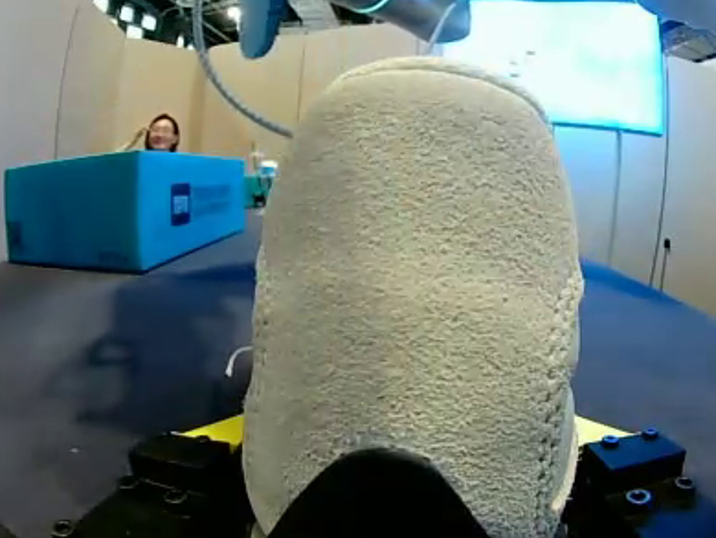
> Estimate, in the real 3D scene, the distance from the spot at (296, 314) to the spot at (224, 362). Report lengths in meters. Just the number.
0.173
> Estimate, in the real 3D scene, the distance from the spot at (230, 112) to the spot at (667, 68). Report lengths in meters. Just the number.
2.992
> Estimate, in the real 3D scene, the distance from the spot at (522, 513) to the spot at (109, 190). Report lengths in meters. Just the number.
0.481
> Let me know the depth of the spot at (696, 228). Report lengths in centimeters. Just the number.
176.5
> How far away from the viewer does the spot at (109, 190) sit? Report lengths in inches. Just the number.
15.1
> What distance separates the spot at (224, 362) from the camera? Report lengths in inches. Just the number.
8.8
